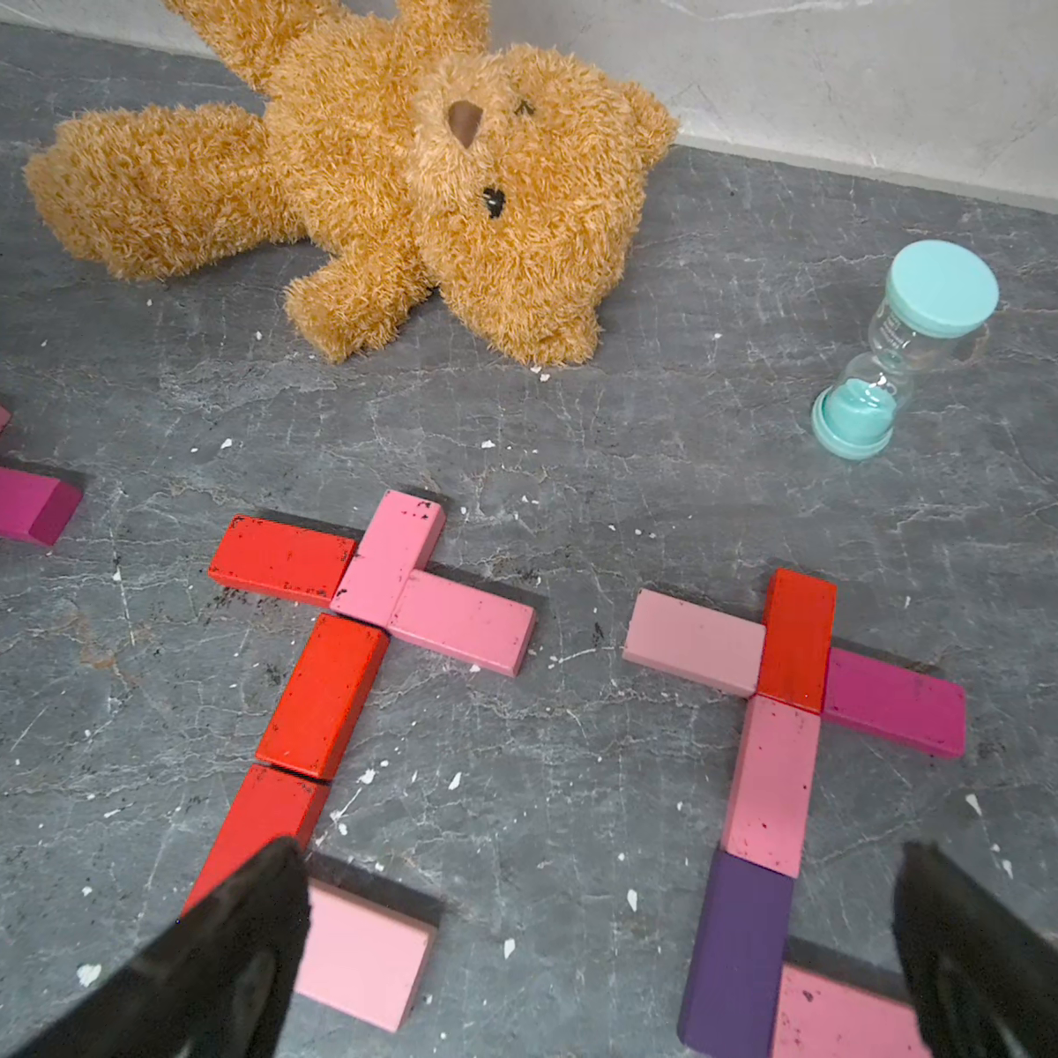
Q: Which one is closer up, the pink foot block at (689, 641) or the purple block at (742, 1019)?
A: the purple block
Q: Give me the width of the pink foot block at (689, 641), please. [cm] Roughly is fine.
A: 3cm
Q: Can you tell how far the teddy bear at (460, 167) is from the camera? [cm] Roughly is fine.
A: 27cm
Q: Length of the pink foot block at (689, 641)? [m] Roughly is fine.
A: 0.06m
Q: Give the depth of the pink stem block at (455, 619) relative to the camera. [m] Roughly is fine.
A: 0.27m
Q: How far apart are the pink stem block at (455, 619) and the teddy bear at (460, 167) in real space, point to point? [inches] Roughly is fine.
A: 8in
